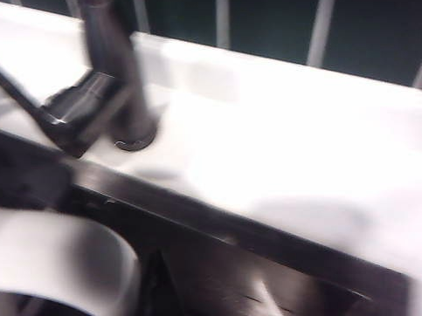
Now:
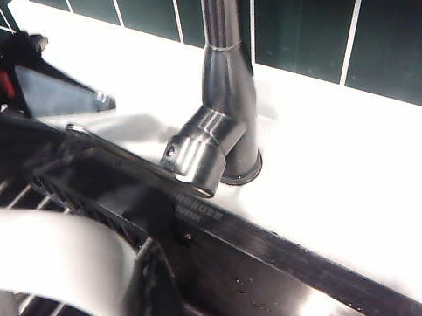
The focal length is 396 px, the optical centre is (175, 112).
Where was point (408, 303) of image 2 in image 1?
[284, 236]
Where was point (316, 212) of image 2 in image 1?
[207, 168]
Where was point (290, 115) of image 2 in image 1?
[186, 84]
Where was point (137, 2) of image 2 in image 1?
out of view
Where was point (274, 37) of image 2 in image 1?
[161, 6]
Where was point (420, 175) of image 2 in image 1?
[299, 128]
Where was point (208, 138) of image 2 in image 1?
[92, 98]
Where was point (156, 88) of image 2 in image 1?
[58, 67]
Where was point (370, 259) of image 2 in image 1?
[253, 203]
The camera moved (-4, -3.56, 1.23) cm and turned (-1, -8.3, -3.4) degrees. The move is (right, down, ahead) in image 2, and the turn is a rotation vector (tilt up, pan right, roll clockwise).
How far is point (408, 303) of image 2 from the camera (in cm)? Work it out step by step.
In image 1: (284, 236)
Lens distortion: small
With the camera's turn undone = (284, 236) rotated by (1, 8.3, 3.4) degrees = (340, 243)
Parallax in x = 340 − 408 = -68 px
Pixels from centre = 340 − 175 = 165 px
Depth = (focal length × move right − pixels from centre × move ahead) / parallax = (396 × (-4) − 165 × 1.23) / (-68) = (-1584 − 202.95) / (-68) = -1786.95 / (-68) = 26.3 cm
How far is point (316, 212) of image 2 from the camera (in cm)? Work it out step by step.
In image 1: (207, 168)
Lens distortion: small
With the camera's turn undone = (207, 168) rotated by (1, 8.3, 3.4) degrees = (262, 166)
Parallax in x = 262 − 316 = -54 px
Pixels from centre = 262 − 175 = 87 px
Depth = (focal length × move right − pixels from centre × move ahead) / parallax = (396 × (-4) − 87 × 1.23) / (-54) = (-1584 − 107.01) / (-54) = -1691.01 / (-54) = 31.3 cm
